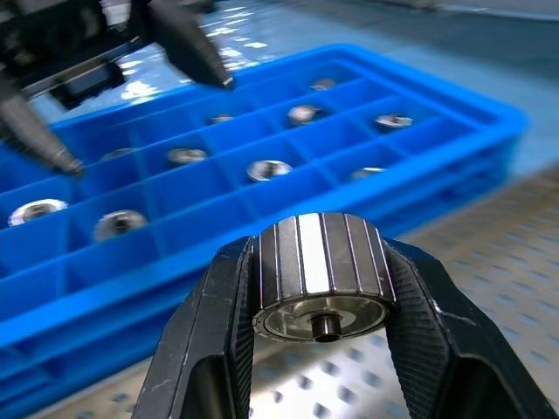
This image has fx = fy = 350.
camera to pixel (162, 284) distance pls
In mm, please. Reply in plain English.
It's about 148 millimetres away.
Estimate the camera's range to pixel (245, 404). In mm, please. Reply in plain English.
Roughly 71 millimetres.
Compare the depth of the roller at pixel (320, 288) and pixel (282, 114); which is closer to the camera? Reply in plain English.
The roller at pixel (320, 288), it seems.
